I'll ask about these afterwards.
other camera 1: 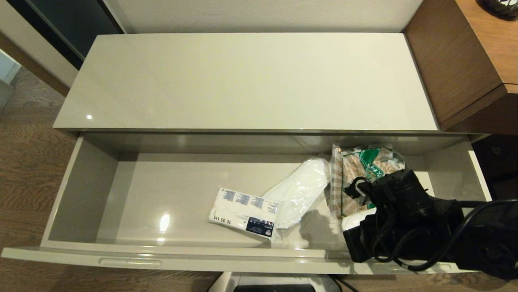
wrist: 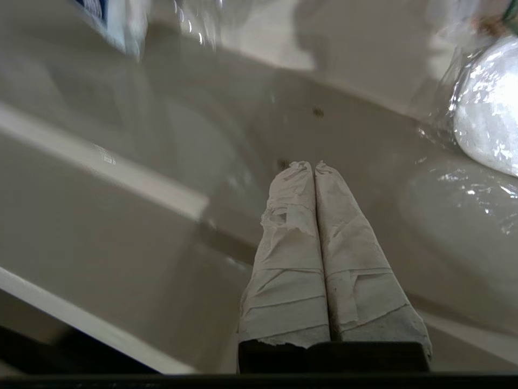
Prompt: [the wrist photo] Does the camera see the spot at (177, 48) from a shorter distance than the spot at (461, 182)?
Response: no

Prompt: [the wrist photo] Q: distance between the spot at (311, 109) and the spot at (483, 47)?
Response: approx. 0.103 meters

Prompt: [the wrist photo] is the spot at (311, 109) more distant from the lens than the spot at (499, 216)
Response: yes

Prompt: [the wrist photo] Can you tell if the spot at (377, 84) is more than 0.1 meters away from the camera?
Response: yes

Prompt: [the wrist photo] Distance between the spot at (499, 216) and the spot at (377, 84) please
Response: approx. 0.113 meters

